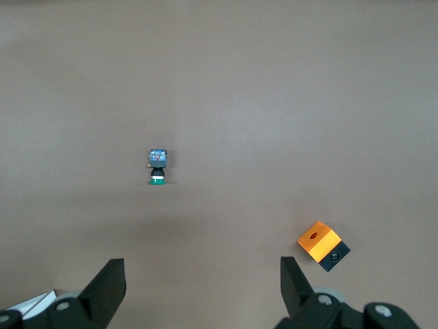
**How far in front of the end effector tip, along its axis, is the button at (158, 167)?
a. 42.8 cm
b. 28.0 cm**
a.

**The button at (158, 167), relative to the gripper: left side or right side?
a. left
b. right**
a.

